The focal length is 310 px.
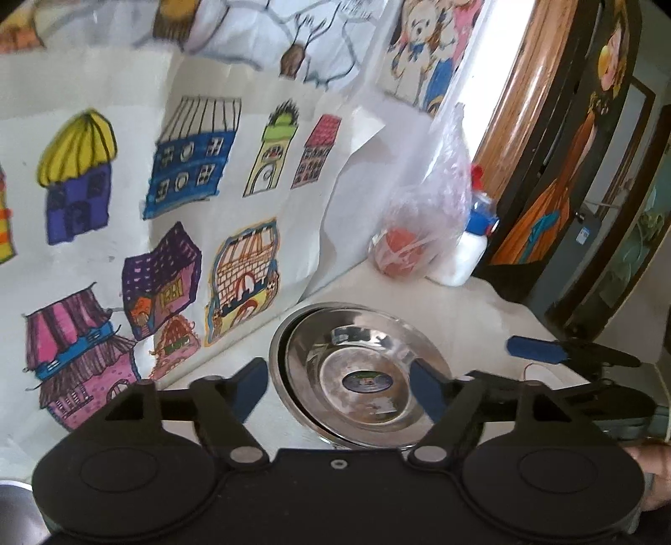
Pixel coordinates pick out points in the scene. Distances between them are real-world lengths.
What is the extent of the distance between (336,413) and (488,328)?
30.2 cm

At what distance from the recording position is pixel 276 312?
0.969 ft

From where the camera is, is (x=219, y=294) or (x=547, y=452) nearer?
(x=547, y=452)

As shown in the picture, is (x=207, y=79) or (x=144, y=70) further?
(x=207, y=79)

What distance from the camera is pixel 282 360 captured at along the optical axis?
0.242 m

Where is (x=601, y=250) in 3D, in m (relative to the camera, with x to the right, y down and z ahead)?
(1.932, -0.285, 1.687)

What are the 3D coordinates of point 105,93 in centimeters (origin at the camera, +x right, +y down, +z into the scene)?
(-8.7, -7.3, 7.5)

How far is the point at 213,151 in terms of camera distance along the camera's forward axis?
145 mm

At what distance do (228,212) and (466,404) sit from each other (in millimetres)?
168

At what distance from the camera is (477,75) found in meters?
0.420

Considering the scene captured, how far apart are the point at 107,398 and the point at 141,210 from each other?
5.21 inches

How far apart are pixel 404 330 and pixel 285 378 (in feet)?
0.467

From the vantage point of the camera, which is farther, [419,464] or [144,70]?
[144,70]

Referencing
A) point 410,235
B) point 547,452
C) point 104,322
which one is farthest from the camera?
point 410,235

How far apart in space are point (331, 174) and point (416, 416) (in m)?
0.223

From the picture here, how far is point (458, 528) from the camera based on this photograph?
0.122 feet

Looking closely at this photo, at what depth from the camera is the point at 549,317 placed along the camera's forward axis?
199.1cm

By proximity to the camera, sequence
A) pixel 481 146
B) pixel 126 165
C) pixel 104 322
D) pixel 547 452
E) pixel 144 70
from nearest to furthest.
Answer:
pixel 547 452
pixel 144 70
pixel 126 165
pixel 104 322
pixel 481 146

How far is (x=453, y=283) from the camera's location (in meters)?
0.479

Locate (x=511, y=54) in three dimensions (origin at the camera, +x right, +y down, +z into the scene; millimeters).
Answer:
(299, -405, 366)

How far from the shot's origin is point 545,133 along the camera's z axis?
565mm

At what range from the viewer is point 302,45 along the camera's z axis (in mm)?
142

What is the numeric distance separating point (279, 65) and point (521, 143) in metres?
0.470
